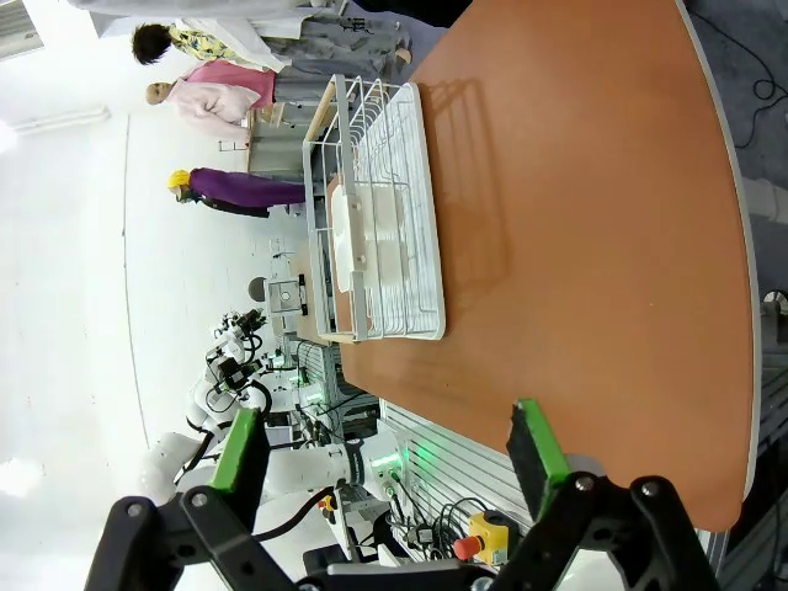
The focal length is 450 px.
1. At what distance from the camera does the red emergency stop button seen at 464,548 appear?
27.1 inches or so.
